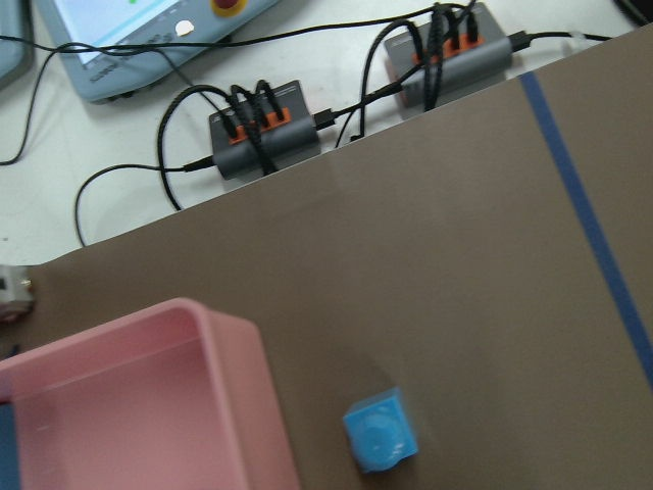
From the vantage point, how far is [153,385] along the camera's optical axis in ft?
1.041

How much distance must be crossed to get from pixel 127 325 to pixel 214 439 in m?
0.124

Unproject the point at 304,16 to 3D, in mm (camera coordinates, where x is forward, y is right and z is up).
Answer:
(461, -23, 221)

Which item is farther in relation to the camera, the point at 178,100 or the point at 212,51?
the point at 212,51

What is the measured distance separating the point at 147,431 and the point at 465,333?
217mm

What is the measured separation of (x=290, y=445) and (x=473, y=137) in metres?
0.231

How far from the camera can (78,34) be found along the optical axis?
1.559 feet

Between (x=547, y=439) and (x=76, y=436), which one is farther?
(x=76, y=436)

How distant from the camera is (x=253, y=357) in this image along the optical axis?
0.282 metres

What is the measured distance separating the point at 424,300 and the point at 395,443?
0.307ft

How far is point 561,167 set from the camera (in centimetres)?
29.7

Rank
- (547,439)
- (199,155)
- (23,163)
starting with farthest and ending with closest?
1. (23,163)
2. (199,155)
3. (547,439)

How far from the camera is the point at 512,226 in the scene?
0.972ft

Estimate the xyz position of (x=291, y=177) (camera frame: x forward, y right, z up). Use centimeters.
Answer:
(32.6, -2.5, 4.6)

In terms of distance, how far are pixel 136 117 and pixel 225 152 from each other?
129 mm

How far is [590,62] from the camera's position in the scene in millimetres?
304

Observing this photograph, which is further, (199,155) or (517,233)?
(199,155)

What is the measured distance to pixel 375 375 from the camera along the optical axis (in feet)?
0.972

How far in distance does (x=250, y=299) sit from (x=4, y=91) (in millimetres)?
411

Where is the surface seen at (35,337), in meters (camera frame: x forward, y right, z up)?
(0.338, -0.210, -0.068)

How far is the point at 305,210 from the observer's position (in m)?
0.321

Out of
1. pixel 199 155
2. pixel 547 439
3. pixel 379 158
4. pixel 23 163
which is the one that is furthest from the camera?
pixel 23 163

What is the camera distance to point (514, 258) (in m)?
0.293
